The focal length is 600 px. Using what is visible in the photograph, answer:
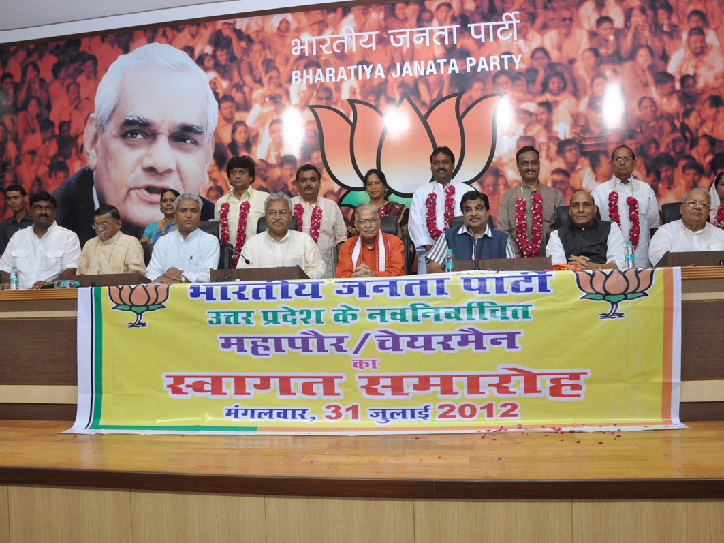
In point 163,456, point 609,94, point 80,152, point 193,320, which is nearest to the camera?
point 163,456

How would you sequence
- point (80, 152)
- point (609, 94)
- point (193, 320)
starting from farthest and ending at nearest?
point (80, 152) → point (609, 94) → point (193, 320)

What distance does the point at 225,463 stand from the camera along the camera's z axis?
2.22 metres

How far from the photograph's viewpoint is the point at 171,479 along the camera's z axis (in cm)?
210

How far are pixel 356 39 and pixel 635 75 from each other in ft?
8.12

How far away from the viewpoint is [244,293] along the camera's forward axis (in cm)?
279

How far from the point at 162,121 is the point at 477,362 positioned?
4483 mm

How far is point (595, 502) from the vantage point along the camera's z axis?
186 cm

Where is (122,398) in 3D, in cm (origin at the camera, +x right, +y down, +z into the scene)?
(-114, 60, 289)

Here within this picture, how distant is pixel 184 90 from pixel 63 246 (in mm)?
2058

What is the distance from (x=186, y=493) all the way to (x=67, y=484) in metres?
0.46

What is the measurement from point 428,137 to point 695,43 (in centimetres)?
236

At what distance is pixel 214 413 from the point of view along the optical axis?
277cm

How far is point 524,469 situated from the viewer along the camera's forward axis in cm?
201

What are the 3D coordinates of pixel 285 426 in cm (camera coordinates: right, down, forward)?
(-34, 69, 269)

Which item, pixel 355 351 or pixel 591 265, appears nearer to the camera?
pixel 355 351

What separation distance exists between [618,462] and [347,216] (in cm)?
381

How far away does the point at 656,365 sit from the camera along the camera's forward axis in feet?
8.26

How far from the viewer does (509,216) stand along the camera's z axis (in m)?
4.53

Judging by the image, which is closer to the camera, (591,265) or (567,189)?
(591,265)

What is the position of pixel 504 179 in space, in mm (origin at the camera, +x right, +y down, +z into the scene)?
(1266, -817, 5285)

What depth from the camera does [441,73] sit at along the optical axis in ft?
17.6

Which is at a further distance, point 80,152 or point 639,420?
point 80,152
